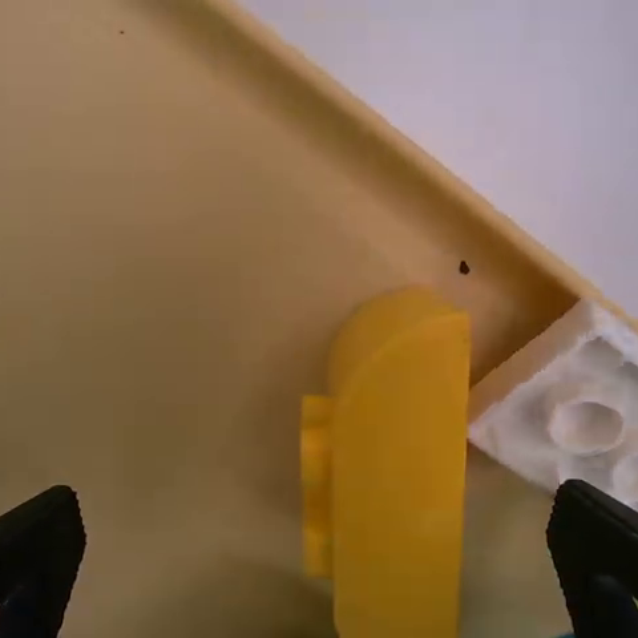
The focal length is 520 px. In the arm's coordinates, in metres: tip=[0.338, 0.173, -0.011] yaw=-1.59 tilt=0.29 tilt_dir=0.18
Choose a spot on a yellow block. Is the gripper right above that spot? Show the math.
Yellow block: at (398, 480)
Spot straight below the gripper: (318, 512)
Error right in the image: about 0.013 m
Error up in the image: about 0.014 m
Image right, in the arm's axes = (cos(yaw), sin(yaw)) = (cos(-1.59), sin(-1.59)) = (-0.019, -1.000)
Image up, in the arm's axes = (-sin(yaw), cos(yaw)) = (1.000, -0.019)
Move = error right * image right + error up * image up = 0.013 * (-0.019, -1.000) + 0.014 * (1.000, -0.019) = (0.014, -0.013) m
Target = tip + move = (0.338, 0.173) + (0.014, -0.013) = (0.352, 0.160) m
Distance to move = sqrt(0.014^2 + (-0.013)^2) = 0.019 m
Lined up (within 0.02 m)? 0.019 < 0.02, so yes
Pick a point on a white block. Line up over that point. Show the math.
White block: at (597, 386)
Spot straight below the gripper: (318, 512)
Error right in the image: about 0.049 m
Error up in the image: about 0.023 m
Image right, in the arm's axes = (cos(yaw), sin(yaw)) = (cos(-1.59), sin(-1.59)) = (-0.019, -1.000)
Image up, in the arm's axes = (-sin(yaw), cos(yaw)) = (1.000, -0.019)
Move = error right * image right + error up * image up = 0.049 * (-0.019, -1.000) + 0.023 * (1.000, -0.019) = (0.022, -0.049) m
Target = tip + move = (0.338, 0.173) + (0.022, -0.049) = (0.360, 0.124) m
Distance to move = sqrt(0.022^2 + (-0.049)^2) = 0.054 m
Already lined up (within 0.02 m)? 0.054 >= 0.02, so no
